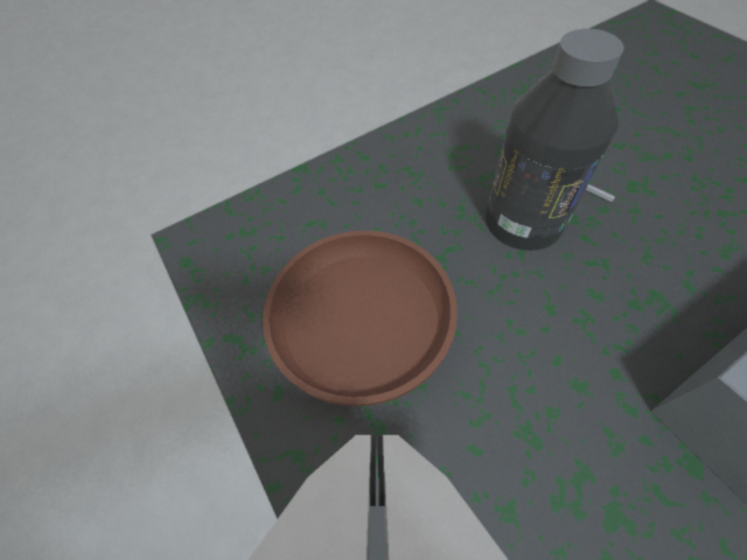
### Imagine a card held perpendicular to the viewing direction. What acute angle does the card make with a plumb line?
~58°

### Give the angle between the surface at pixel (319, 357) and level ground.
~0°

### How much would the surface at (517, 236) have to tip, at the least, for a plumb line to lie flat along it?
~1°

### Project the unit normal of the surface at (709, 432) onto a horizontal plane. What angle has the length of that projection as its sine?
~90°

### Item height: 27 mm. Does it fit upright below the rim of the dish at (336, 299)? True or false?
False

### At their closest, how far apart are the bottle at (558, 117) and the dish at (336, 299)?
~60 mm

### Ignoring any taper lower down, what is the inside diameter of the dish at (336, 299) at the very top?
~116 mm

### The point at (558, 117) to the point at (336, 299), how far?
~174 mm

